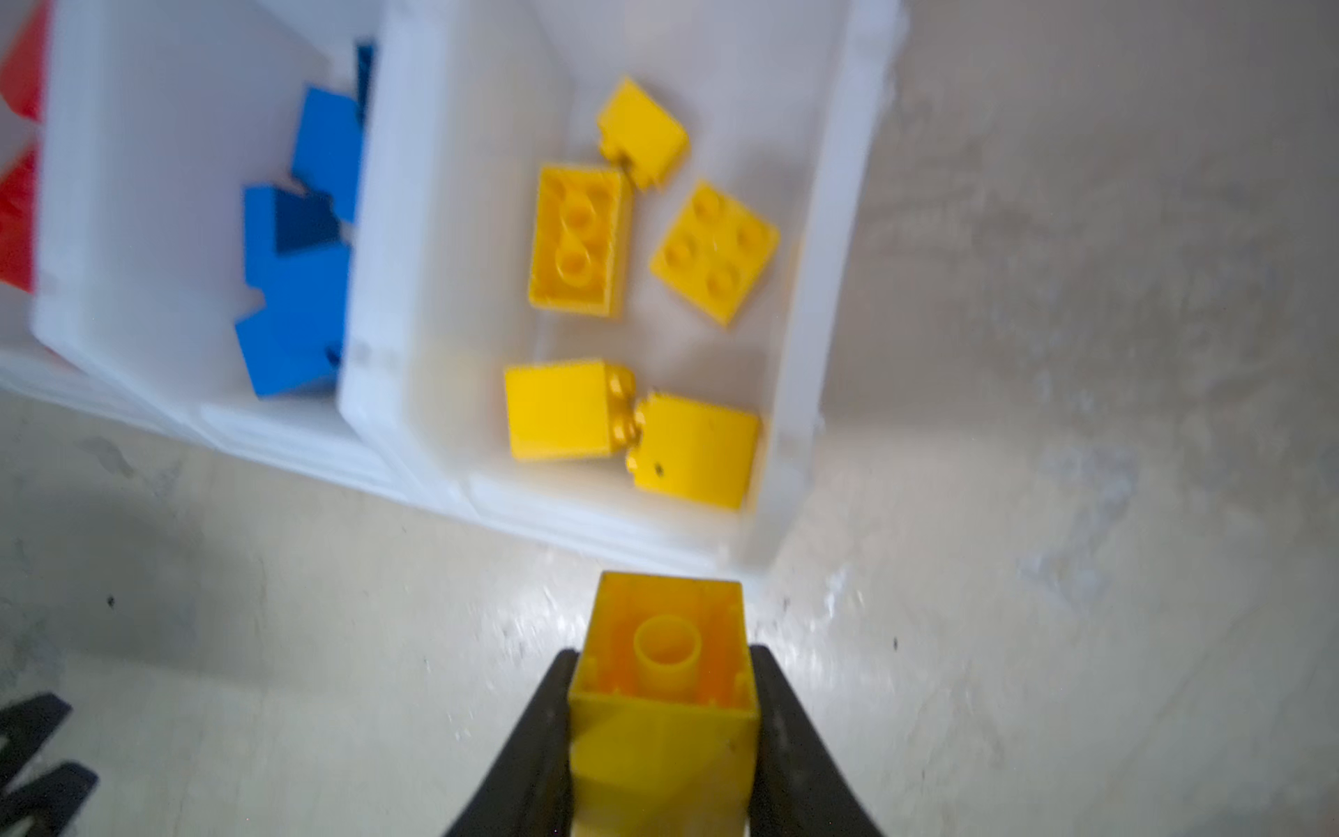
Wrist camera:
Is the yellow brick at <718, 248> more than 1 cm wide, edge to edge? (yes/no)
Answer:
yes
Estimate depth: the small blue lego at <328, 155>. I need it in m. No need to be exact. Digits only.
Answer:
0.20
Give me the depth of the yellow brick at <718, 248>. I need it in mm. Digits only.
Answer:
154
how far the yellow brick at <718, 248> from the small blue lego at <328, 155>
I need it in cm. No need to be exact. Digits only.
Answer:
18
